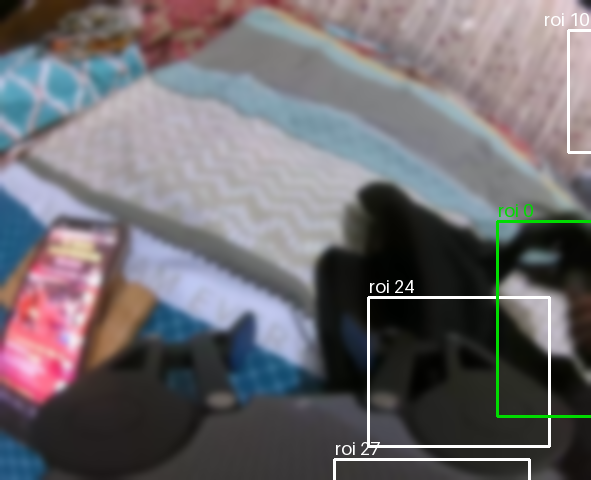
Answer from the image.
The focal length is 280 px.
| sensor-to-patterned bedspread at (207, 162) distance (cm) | 26.9 |
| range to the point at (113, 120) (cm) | 28.0 |
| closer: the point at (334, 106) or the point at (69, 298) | point at (69, 298) |
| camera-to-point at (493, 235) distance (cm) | 38.5 |
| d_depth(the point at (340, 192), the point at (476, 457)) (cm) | 26.8 |
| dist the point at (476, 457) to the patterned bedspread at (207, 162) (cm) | 30.4 |
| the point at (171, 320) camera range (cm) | 15.0 |
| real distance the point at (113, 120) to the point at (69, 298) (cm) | 29.5 |
